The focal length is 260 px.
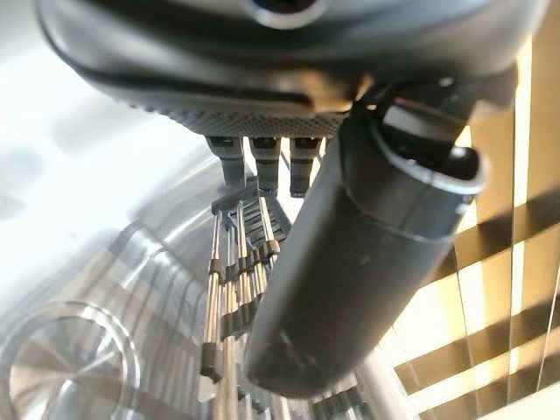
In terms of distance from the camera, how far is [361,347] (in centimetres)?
6.9

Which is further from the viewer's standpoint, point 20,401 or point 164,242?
point 164,242

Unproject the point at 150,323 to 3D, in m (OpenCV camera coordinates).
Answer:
(-0.184, 0.131, 0.356)

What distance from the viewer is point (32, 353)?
22.7 cm

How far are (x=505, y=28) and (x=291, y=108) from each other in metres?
0.041

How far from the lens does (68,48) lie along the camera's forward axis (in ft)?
0.159

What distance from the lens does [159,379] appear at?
0.325 meters

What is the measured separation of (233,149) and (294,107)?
0.077 meters

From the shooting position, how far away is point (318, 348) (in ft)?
0.226

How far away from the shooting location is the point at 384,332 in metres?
0.069

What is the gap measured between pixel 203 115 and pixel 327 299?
56mm

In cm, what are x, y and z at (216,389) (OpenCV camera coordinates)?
(-3.9, 8.7, 14.2)

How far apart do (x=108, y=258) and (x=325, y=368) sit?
1.232 feet

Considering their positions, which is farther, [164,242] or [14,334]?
[164,242]

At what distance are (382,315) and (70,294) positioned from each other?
343mm

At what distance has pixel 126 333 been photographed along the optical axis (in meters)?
0.320

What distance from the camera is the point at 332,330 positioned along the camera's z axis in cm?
6.6

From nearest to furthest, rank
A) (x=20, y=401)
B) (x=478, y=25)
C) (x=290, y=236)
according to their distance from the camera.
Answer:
(x=478, y=25), (x=290, y=236), (x=20, y=401)

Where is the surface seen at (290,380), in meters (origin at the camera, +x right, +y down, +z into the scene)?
(0.000, 0.044, 0.077)

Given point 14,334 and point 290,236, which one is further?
point 14,334

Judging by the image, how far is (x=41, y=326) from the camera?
245 mm

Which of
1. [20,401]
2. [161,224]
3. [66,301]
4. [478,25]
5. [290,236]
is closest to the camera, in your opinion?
[478,25]

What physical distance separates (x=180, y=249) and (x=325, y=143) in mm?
406
